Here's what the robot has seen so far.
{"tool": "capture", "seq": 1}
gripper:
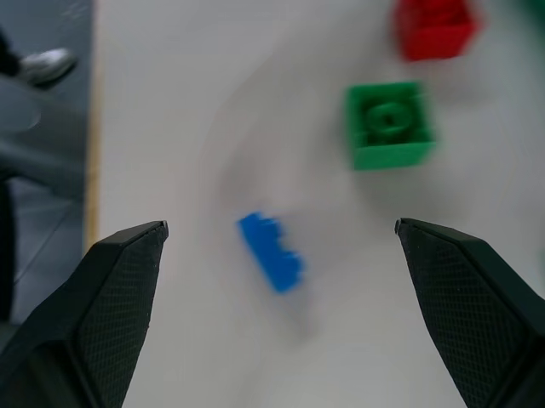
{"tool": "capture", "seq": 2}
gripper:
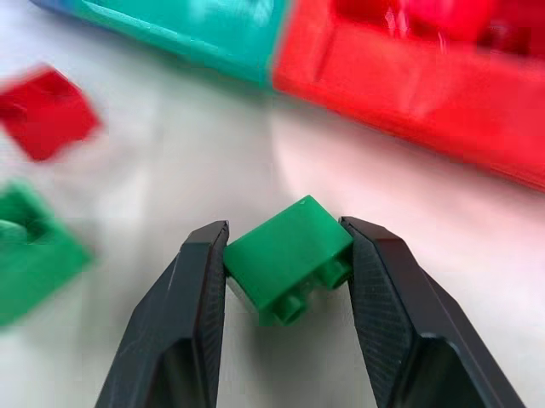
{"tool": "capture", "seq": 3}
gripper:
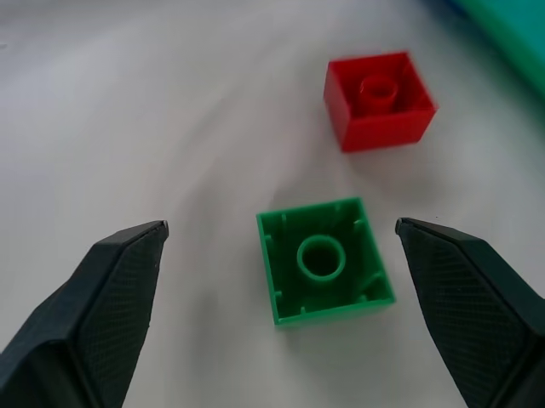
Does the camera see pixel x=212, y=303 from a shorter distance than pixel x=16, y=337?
Nope.
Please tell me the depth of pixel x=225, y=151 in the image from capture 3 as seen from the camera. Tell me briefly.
Looks like 15.7 centimeters.
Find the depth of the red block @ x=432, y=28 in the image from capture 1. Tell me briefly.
I'd say 18.5 centimeters.
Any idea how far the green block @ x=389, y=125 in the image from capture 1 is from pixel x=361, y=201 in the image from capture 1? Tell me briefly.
I'd say 4.2 centimeters.
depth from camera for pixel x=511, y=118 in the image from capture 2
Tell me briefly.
7.8 centimeters from the camera.
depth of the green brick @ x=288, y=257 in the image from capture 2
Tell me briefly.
Around 8.5 centimeters.
